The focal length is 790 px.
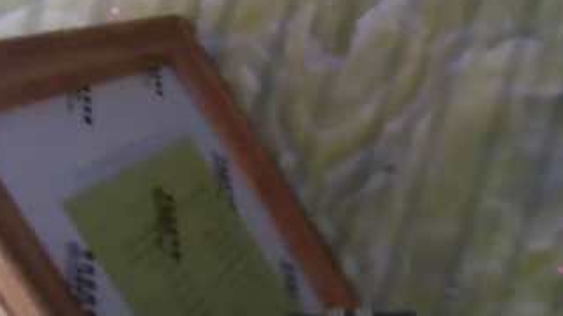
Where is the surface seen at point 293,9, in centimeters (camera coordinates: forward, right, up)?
(55.9, 0.8, 10.5)

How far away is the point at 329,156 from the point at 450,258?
11.4 centimetres

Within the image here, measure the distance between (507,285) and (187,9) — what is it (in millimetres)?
301

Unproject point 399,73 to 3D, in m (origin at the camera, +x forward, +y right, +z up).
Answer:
(0.558, 0.084, 0.060)

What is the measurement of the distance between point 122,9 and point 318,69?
14.3 cm

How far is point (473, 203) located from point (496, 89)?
0.084 metres

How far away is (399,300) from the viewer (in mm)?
571

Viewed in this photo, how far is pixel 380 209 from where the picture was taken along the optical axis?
0.566 metres

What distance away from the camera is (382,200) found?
566mm

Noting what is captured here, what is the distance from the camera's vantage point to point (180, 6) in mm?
565

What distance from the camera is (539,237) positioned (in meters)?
0.562

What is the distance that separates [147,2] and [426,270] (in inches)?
10.81

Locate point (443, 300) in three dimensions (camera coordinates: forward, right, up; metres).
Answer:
(0.570, 0.116, -0.102)

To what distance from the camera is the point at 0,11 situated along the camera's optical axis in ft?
1.886

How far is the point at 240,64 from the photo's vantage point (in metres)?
0.564

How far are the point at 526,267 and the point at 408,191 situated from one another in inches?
3.99

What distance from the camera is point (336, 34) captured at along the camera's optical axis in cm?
55.9

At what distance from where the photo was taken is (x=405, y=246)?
56.9 centimetres
